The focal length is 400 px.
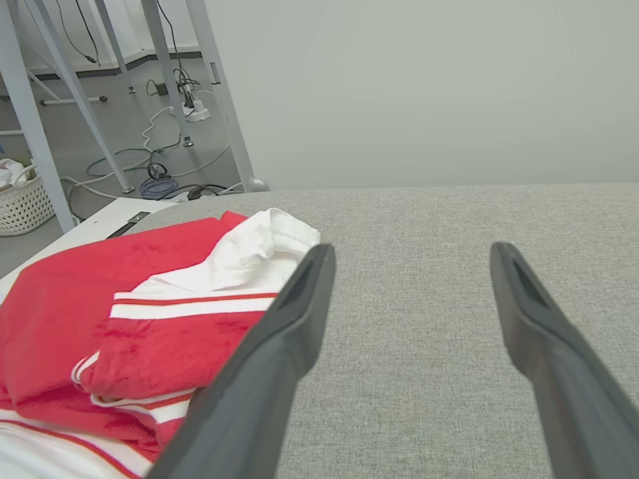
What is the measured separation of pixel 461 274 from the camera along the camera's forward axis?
0.996 ft

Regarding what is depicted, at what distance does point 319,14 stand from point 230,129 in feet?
0.84

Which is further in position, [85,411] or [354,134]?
[354,134]

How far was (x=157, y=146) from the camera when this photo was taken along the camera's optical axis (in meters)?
1.68

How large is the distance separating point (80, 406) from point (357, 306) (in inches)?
6.92

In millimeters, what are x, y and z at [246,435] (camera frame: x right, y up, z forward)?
(-11, -31, 66)

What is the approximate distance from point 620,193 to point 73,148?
1952mm

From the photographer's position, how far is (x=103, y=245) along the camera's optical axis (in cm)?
33.4

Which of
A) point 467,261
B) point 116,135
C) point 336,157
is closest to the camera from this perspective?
point 467,261

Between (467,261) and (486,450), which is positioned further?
(467,261)

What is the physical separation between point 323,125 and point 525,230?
1.398 ft

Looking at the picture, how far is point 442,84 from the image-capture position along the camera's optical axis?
57.8 centimetres

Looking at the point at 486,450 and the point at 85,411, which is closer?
the point at 486,450

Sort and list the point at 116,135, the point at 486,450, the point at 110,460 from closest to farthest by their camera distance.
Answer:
the point at 486,450
the point at 110,460
the point at 116,135

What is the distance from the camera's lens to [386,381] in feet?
0.81

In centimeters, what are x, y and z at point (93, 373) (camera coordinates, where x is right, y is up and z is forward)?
(-11.2, -6.7, 21.9)

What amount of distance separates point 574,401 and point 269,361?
0.05 m

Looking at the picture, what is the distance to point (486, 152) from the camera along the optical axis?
0.63m

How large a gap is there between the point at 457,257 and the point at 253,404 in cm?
28.1

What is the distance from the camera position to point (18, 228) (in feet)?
4.03

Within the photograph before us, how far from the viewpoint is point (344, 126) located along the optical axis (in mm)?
663

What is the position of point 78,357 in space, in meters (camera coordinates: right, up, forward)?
(-0.134, -0.067, 0.248)

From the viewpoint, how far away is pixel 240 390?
7.0 centimetres
